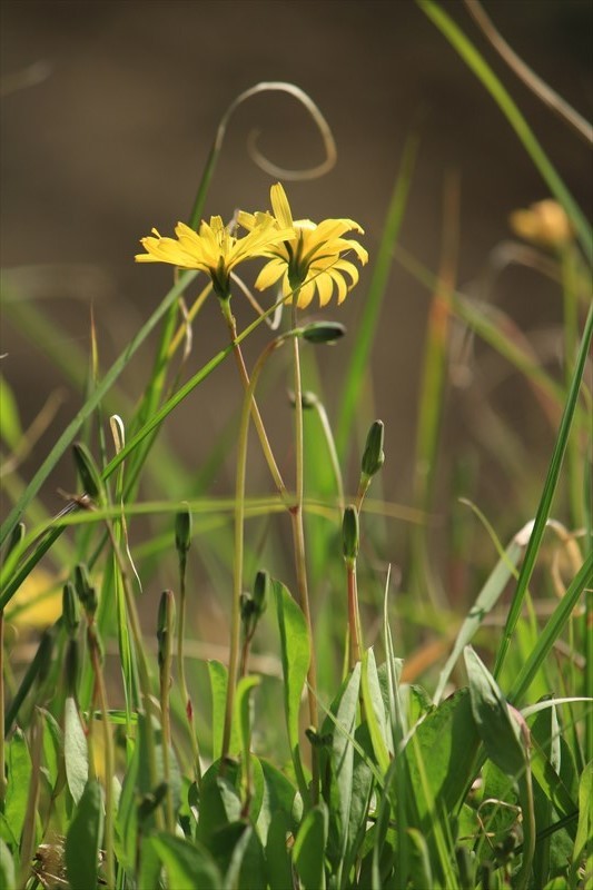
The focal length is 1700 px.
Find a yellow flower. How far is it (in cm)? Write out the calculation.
Position in the image: (213, 248)
Edges: (136, 257), (290, 234)
Size in pixels = √((290 - 136)² + (257 - 234)²) = 156 px
True size ≈ 2.7 cm
Depth = focal length × true size / size in pixels = 1700 × 2.7 / 156 = 29.4 cm
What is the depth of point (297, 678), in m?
0.317
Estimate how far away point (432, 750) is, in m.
0.300
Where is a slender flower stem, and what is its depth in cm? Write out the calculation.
Position in the image: (299, 552)
Edges: (295, 294), (313, 801)
Size in pixels = √((313 - 295)² + (801 - 294)²) = 507 px
True size ≈ 9.1 cm
Depth = focal length × true size / size in pixels = 1700 × 9.1 / 507 = 30.5 cm
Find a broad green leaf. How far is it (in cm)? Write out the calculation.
Position in the image: (292, 666)
Edges: (283, 584), (303, 793)
Size in pixels = √((303 - 283)² + (793 - 584)²) = 210 px
True size ≈ 3.9 cm
Depth = focal length × true size / size in pixels = 1700 × 3.9 / 210 = 31.6 cm
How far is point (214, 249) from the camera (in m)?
0.296
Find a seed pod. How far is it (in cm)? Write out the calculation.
Position in the image: (88, 471)
Edges: (77, 442), (99, 501)
Size in pixels = √((99 - 77)² + (501 - 442)²) = 63 px
True size ≈ 1.0 cm
Depth = focal length × true size / size in pixels = 1700 × 1.0 / 63 = 27.0 cm
